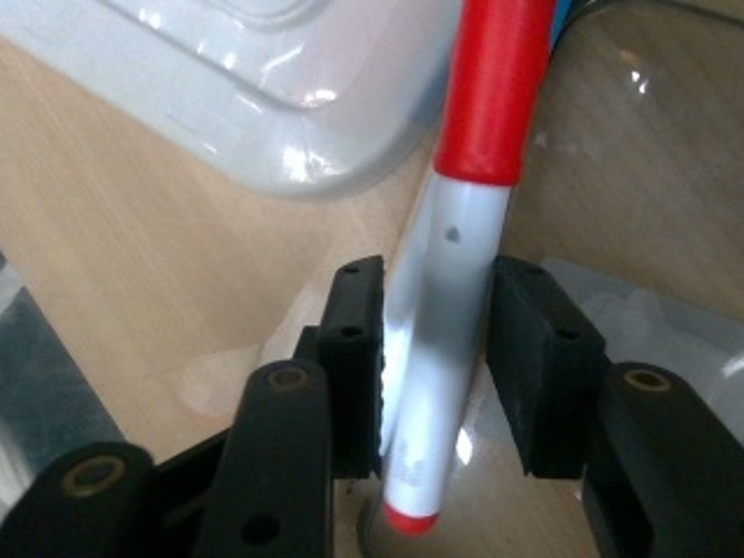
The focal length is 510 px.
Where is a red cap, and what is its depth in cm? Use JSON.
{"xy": [503, 45], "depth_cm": 8.0}
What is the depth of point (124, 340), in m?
0.166
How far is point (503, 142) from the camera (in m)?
0.086
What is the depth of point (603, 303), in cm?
12.4
